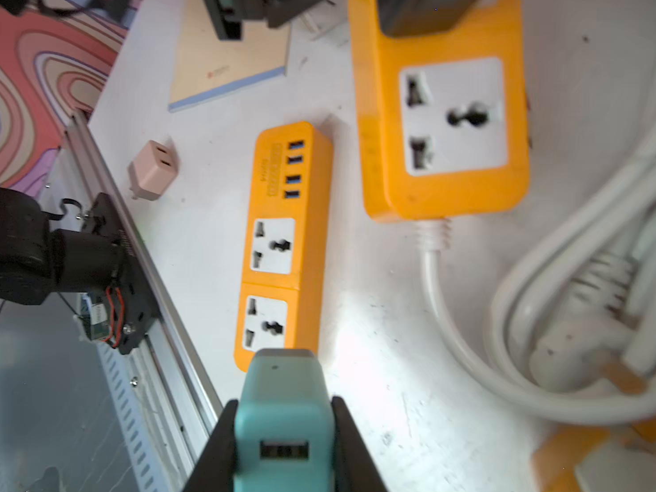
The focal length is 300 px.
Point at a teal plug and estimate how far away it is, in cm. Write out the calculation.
Position in the image: (284, 417)
Edges: (234, 430), (334, 431)
Apparent span = sqrt((334 - 234)^2 + (431 - 430)^2) = 100 px
Physical span: about 2.4 cm
Distance = focal length * physical span / apparent span = 300 * 2.4 / 100 = 7.2 cm
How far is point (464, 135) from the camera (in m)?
0.100
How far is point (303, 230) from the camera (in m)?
0.190
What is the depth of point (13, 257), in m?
0.251
